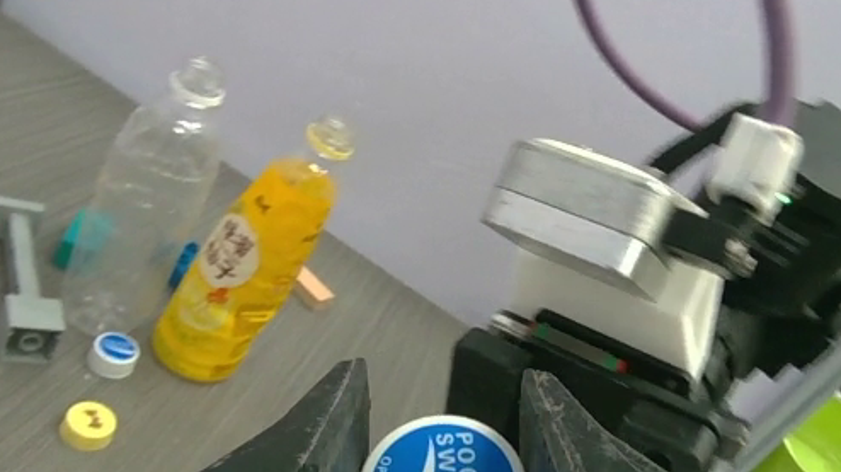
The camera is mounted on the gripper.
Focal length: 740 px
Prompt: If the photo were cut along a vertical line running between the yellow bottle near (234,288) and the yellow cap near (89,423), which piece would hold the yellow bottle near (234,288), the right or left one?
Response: Right.

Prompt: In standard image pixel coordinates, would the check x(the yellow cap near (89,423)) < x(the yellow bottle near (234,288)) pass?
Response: Yes.

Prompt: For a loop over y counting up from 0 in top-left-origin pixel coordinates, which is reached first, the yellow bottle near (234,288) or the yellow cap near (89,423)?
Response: The yellow bottle.

